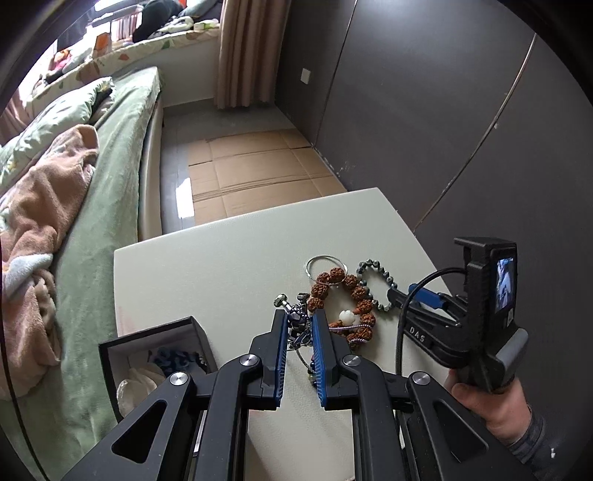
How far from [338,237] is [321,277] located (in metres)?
0.077

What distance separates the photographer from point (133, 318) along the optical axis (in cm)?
20.2

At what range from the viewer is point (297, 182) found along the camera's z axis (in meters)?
0.993

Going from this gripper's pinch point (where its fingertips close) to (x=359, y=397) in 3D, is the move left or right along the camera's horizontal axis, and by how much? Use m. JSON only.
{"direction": "right", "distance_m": 0.019}

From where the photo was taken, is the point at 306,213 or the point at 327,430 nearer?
the point at 327,430

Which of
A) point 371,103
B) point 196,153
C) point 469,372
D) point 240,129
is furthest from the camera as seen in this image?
point 240,129

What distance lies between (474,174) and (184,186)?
1079 millimetres

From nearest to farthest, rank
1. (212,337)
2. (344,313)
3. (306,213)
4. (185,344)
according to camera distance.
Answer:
(185,344) → (212,337) → (344,313) → (306,213)

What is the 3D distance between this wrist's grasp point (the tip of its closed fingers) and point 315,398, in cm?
13.0

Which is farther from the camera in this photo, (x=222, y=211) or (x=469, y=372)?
(x=222, y=211)

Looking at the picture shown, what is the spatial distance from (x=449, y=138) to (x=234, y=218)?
615 mm

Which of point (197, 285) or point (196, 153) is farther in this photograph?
point (196, 153)

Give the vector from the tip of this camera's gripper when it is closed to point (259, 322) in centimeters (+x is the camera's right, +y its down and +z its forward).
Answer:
(-4.1, 3.4, 10.2)

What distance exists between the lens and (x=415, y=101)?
521 mm

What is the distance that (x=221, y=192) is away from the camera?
2.949 ft

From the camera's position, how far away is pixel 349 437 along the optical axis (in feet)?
0.582

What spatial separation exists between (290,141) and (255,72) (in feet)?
1.925

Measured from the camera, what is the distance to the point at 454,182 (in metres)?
0.519

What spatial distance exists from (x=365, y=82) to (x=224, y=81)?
0.907 meters

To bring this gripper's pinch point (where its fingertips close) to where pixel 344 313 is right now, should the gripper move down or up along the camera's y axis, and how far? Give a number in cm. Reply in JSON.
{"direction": "down", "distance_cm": 2.7}

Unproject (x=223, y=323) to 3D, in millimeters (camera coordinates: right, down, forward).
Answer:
(-79, 70, 225)

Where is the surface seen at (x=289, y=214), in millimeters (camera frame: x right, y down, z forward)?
(-12, -59, 315)

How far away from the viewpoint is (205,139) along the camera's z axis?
1094mm

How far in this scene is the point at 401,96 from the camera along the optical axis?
56.0 centimetres

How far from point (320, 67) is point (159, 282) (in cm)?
119.3

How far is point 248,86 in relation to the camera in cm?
114.3

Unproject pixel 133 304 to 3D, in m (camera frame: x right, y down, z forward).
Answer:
(-0.191, 0.055, 0.210)
